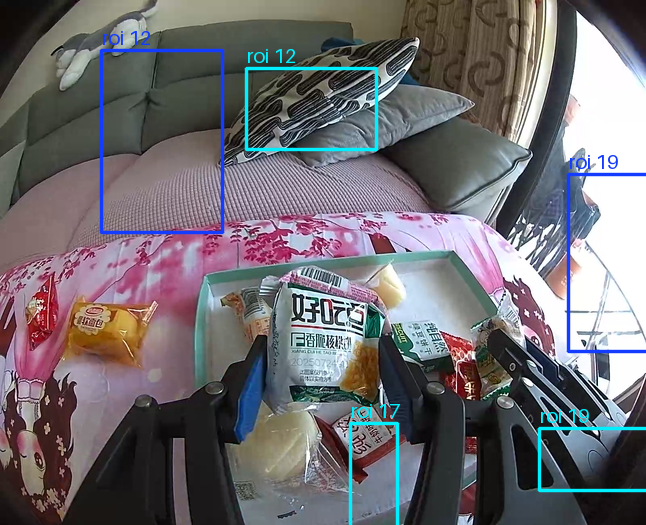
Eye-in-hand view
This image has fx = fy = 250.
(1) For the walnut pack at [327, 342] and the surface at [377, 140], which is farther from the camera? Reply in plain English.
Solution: The surface at [377, 140], by depth.
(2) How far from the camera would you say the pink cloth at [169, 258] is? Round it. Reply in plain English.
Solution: That's 25 centimeters.
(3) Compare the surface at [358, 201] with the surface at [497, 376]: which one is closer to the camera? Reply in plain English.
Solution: The surface at [497, 376] sits closer.
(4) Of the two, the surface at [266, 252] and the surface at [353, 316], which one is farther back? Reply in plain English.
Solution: The surface at [266, 252] is farther.
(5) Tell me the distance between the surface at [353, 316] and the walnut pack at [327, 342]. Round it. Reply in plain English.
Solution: Just about 2 centimeters.
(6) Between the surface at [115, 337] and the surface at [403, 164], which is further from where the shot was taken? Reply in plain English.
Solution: It's the surface at [403, 164].
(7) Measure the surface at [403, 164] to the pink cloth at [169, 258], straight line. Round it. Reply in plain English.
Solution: Estimated: 49 centimeters.
